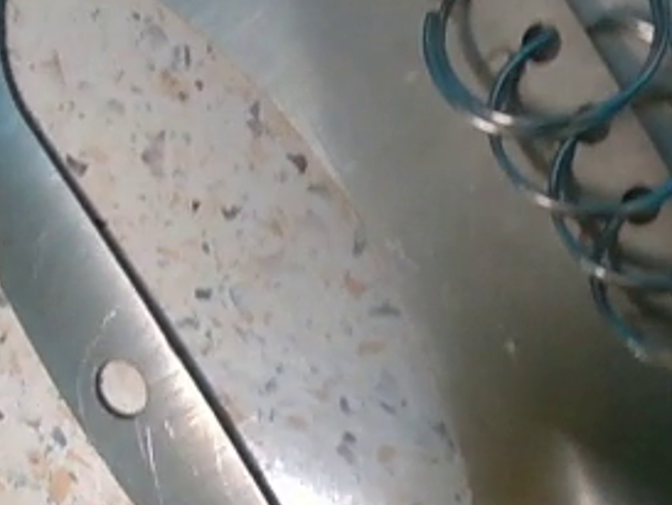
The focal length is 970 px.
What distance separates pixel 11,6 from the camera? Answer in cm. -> 13.0 cm
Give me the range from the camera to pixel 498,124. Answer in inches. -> 4.2 in
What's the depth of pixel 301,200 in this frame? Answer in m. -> 0.118 m
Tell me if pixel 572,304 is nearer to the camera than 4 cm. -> no
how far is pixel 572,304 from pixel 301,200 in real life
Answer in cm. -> 3.5 cm
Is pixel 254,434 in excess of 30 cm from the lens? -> no
